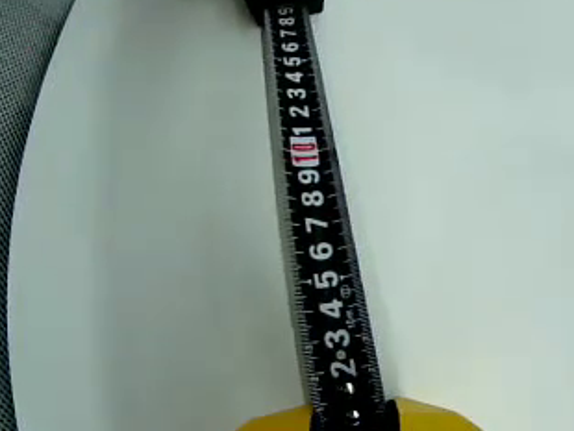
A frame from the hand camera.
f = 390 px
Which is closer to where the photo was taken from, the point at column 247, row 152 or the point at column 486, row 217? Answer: The point at column 486, row 217, by the look of it.
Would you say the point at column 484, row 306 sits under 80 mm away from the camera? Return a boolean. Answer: False
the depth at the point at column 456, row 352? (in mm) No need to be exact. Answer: 121 mm or so.
